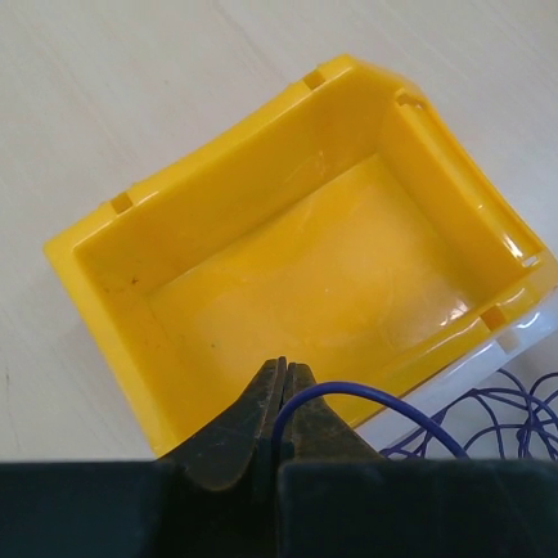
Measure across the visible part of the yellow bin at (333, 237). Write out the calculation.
Real span ~ 17.2 cm
Edge pixels: (120, 383), (471, 160)
Apparent span = sqrt((471 - 120)**2 + (383 - 160)**2) = 416 px
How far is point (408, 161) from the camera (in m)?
0.241
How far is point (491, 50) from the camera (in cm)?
27.7
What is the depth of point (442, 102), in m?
0.273
